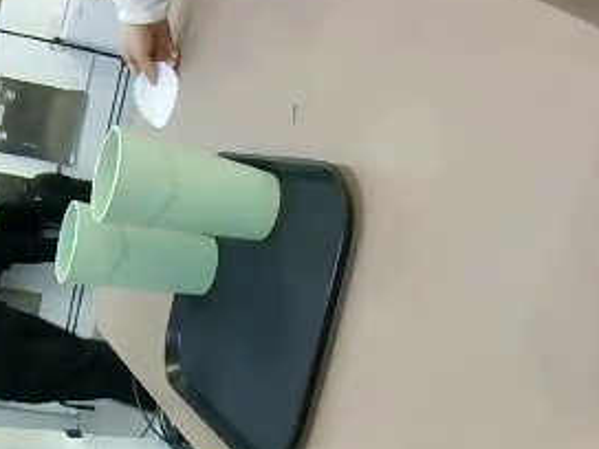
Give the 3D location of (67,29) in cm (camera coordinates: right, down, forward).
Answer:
(-124.8, -111.1, 423.2)

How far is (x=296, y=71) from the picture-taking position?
76.4cm

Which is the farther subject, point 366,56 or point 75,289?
point 75,289

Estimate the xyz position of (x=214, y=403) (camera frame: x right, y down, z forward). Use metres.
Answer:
(-0.082, 0.176, 0.767)

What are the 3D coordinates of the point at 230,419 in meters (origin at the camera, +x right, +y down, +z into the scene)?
(-0.063, 0.182, 0.733)

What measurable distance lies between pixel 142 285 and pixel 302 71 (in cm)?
27.3

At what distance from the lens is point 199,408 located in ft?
2.541

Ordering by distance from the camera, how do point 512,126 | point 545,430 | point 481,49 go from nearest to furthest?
point 545,430, point 512,126, point 481,49

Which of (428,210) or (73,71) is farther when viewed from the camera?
(73,71)

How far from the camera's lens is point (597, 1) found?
0.316 m

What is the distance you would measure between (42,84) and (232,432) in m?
3.921

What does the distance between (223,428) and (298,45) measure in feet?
1.222

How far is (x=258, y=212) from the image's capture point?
723 millimetres

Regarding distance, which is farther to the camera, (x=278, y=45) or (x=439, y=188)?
(x=278, y=45)

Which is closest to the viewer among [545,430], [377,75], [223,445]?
[545,430]

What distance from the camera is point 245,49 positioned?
2.936 ft

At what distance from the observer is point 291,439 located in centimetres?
60.7

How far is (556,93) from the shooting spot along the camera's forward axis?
17.60 inches

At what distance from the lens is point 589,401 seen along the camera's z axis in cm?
38.1

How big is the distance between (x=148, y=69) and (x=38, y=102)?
3399 mm

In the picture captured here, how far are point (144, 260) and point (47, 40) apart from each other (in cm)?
380.7

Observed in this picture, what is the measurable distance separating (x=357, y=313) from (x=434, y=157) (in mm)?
131

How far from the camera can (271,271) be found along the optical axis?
2.353 feet
